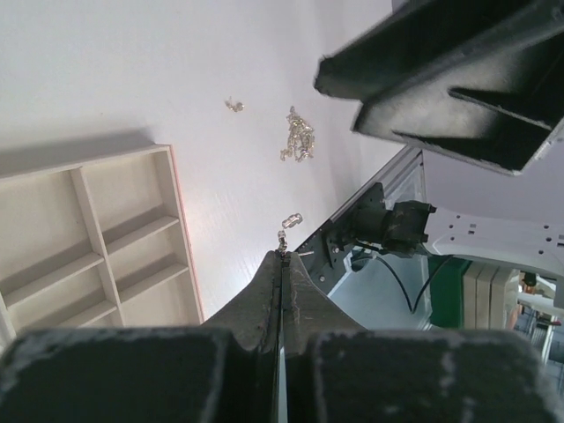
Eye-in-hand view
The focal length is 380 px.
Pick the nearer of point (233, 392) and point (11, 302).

point (233, 392)

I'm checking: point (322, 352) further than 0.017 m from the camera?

Yes

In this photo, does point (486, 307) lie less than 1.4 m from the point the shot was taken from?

Yes

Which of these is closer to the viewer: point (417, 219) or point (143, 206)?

point (143, 206)

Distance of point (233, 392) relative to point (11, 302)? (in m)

0.321

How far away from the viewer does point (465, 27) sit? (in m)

0.154

